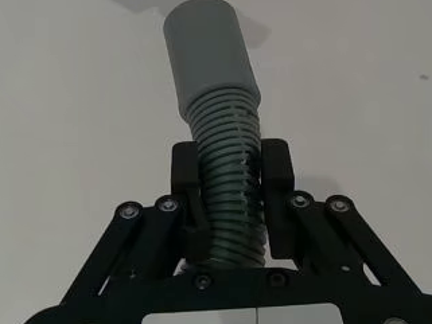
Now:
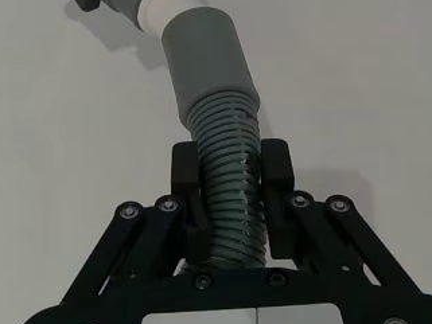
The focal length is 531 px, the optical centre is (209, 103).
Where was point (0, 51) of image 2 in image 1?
out of view
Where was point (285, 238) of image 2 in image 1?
on the gripper
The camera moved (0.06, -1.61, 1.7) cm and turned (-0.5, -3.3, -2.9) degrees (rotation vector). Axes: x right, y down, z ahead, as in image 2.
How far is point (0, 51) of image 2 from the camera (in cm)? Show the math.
Match in image 1: out of view, so can't triangulate
Depth: about 36.8 cm
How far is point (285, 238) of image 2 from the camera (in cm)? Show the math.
Match in image 1: it moves with the camera, so can't triangulate
Depth: about 15.0 cm
